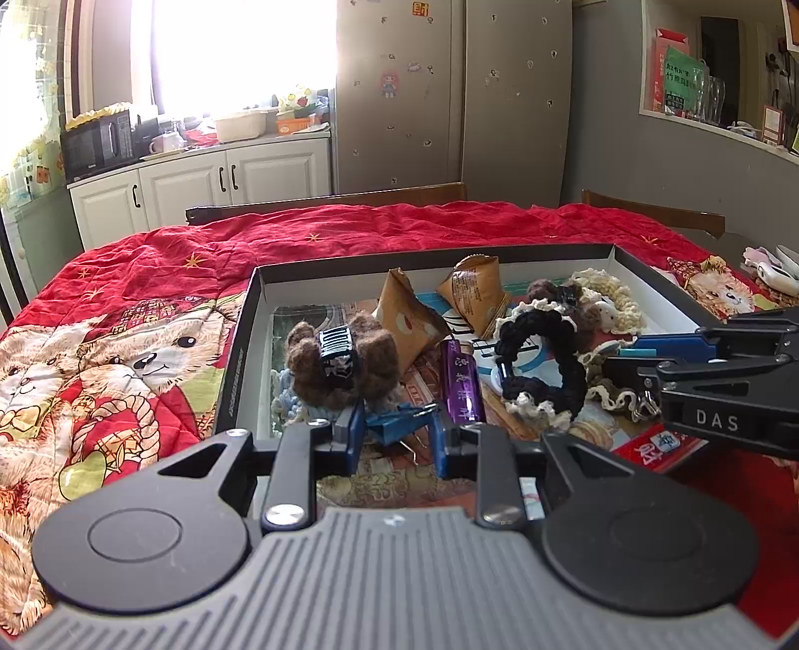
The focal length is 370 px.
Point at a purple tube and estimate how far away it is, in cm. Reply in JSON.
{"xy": [462, 396], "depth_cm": 17.9}
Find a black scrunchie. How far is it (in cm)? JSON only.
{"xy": [550, 326], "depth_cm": 18.9}
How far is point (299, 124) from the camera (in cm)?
150.4
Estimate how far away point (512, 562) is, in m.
0.05
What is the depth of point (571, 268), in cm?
30.7
